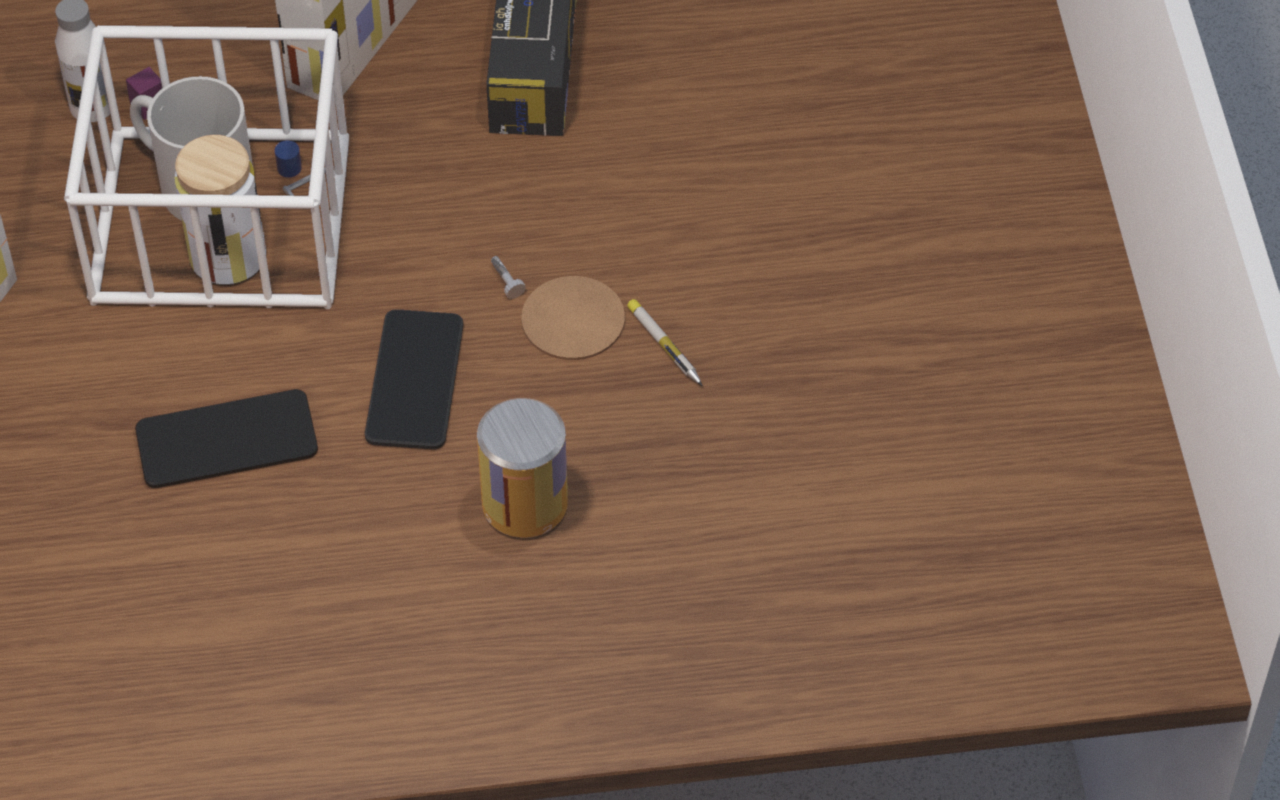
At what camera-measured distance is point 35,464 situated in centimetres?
275.2

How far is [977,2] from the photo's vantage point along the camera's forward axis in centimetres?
307.7

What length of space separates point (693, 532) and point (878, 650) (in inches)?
7.65

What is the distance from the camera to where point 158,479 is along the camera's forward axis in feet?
8.96

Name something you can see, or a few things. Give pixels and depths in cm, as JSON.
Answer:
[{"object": "bolt", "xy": [512, 284], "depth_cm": 284.6}, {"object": "coaster", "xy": [573, 318], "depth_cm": 284.2}]

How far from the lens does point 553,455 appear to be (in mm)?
2626

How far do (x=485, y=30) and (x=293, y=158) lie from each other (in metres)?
0.25

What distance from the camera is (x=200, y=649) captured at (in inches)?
103.94

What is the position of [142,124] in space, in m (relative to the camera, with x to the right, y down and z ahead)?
(-0.461, -0.255, 2.919)

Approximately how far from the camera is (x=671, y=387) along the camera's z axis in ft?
9.19

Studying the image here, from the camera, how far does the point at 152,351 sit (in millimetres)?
2825

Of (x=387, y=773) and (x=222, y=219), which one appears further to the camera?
(x=222, y=219)

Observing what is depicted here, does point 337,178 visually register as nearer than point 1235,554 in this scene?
No

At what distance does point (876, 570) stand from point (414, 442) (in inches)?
16.49

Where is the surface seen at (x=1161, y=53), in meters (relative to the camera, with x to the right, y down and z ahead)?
(0.445, -0.296, 2.690)

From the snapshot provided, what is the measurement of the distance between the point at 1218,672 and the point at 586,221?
720 millimetres

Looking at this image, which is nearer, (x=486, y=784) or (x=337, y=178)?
(x=486, y=784)

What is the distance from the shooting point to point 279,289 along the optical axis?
9.406 feet
